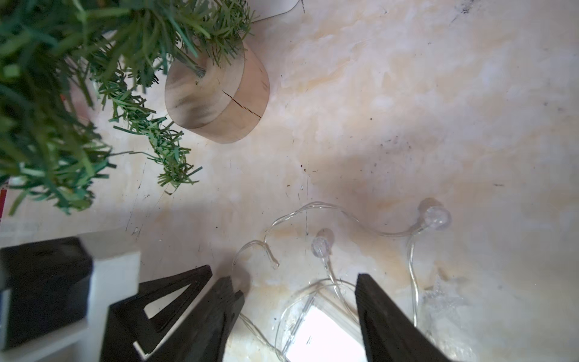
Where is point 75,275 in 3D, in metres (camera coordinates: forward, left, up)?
(0.088, 0.094, -0.040)

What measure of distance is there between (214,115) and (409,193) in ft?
0.611

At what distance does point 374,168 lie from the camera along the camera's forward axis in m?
0.182

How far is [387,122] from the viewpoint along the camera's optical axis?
18.4 centimetres

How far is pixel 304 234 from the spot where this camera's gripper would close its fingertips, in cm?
10.1

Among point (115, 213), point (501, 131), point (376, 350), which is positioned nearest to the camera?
point (376, 350)

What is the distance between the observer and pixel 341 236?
0.183m

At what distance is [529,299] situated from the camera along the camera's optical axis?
0.436 feet

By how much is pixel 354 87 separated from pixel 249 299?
0.734 ft

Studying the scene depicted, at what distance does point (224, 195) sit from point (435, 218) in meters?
0.208

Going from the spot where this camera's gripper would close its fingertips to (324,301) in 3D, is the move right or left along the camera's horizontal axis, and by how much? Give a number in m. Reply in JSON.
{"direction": "right", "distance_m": 0.028}

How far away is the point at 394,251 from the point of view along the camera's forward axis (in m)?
0.166

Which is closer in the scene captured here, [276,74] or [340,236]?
[340,236]

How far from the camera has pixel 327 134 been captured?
0.203m

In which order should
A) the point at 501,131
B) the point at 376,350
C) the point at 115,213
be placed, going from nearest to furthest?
the point at 376,350 → the point at 501,131 → the point at 115,213

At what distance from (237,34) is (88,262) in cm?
18.8

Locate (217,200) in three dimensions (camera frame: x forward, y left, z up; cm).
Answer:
(24.1, 8.7, -2.5)

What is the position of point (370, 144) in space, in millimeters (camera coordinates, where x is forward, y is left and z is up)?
(187, -73, 29)

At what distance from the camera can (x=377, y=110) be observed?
0.189m

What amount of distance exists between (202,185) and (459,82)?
277mm

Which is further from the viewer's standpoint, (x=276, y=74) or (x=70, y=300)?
(x=276, y=74)

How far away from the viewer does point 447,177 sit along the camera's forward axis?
161 millimetres

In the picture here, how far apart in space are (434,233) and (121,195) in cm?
40.4

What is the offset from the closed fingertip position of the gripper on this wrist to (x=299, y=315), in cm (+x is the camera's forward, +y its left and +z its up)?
(8.9, -0.7, -6.6)

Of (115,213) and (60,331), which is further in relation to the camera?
(115,213)

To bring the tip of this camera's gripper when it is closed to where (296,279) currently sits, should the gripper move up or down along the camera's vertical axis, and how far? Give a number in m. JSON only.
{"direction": "down", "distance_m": 0.039}

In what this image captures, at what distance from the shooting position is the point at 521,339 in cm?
13.1
